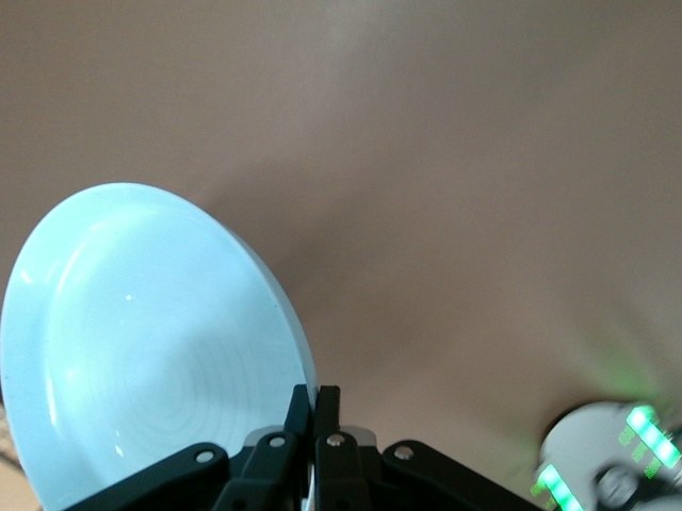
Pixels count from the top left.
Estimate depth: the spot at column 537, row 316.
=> approx. 54.2 cm
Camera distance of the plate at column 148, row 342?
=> approx. 19.0 cm
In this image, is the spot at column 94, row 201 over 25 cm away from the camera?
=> no
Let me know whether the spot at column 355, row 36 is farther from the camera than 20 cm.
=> yes
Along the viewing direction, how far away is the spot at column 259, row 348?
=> approx. 17.0 cm
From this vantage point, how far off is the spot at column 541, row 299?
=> approx. 53.3 cm
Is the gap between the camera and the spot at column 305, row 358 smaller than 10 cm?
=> no
